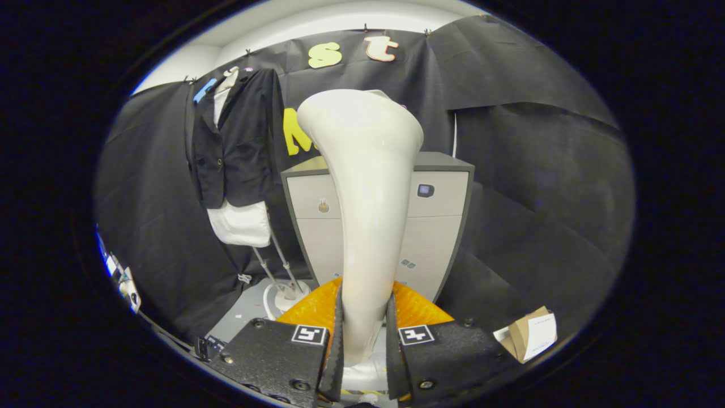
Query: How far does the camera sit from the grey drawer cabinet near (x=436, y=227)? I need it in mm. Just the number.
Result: 506
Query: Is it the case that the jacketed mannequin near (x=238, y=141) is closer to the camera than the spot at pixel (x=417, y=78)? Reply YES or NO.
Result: YES.
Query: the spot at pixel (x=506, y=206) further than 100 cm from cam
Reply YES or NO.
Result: NO.
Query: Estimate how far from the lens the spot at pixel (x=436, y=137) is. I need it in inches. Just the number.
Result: 34.9
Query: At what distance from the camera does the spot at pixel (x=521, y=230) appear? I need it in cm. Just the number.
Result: 52.2
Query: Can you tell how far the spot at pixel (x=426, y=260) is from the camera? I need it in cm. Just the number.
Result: 55.7
